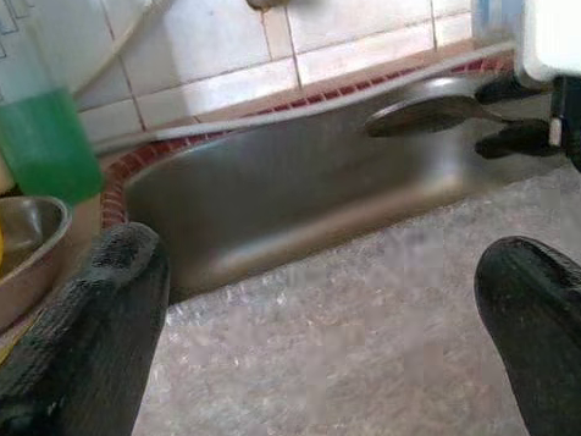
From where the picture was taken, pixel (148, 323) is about 3in away.
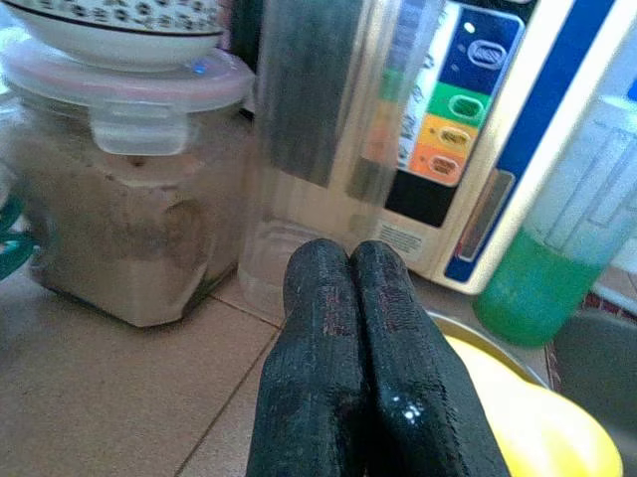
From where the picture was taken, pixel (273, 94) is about 8in away.
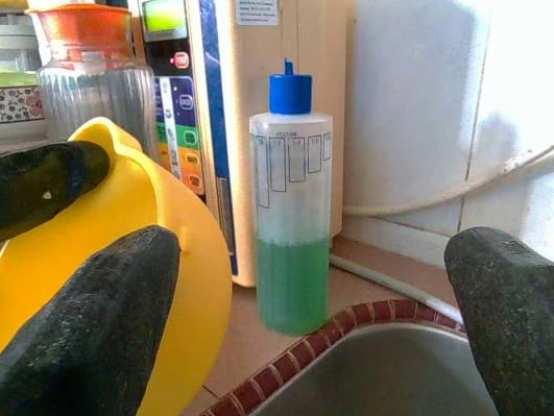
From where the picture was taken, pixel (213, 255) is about 6in away.
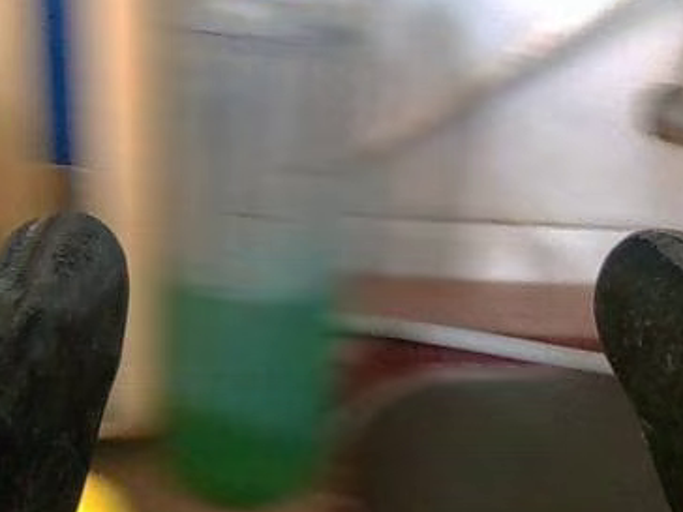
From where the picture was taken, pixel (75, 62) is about 8in away.
